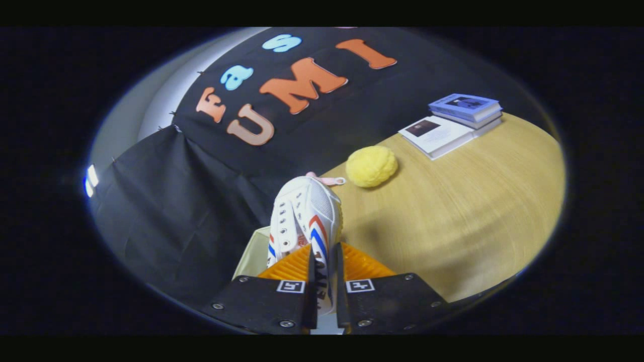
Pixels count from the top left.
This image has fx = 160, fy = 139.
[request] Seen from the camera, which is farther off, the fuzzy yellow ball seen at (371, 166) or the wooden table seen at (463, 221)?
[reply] fuzzy yellow ball
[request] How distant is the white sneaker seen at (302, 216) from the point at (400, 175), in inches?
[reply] 13.8
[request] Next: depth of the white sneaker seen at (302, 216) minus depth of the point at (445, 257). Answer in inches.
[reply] -1.6
